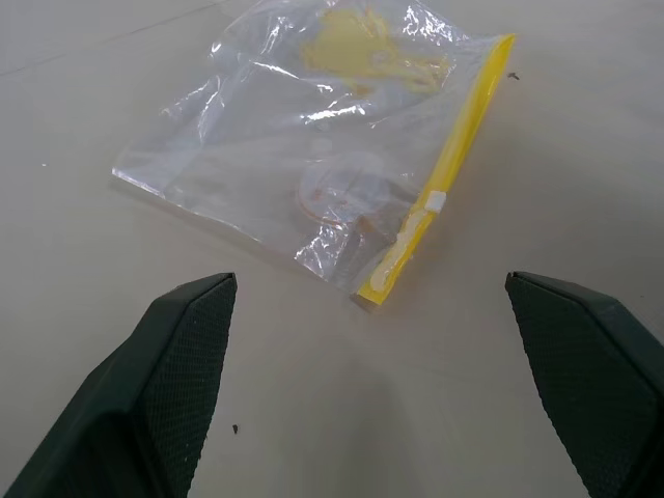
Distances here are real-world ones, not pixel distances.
Q: distance between point [395, 415] and point [213, 244]?
Roughly 9.4 cm.
Give me the range from the camera to point [365, 199].
Roughly 18.1 cm.
Give me the direct distance from point [218, 19] to point [510, 277].
Roughly 25.5 cm.
When you look at this photo, can you tell me which of the two, point [413, 174] or point [395, 415], is positioned farther away from the camera that took it?
Point [413, 174].
Range to point [354, 468]?
Roughly 11.4 cm.
depth of point [218, 19]
Roughly 26.3 cm.
So how far away from us is point [213, 244] in this picture?
Roughly 16.4 cm.
